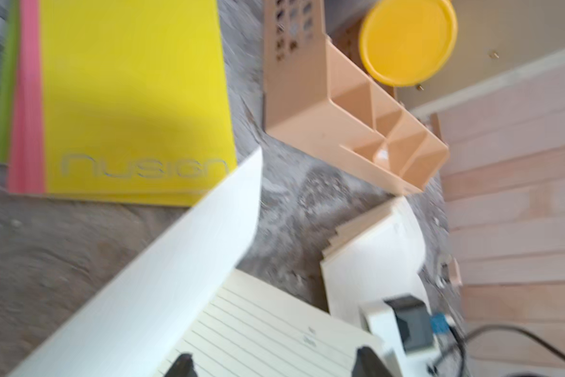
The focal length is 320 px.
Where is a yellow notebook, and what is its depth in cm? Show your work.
Position in the image: (123, 108)
Edges: (20, 43), (221, 48)
Size in pixels = √((221 - 20)² + (48 - 43)²) = 201 px
True size ≈ 14.7 cm
Distance = focal length · true size / size in pixels = 320 · 14.7 / 201 = 23.4 cm
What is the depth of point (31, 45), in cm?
19.9
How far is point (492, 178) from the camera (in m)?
0.719
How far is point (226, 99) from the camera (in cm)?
28.3
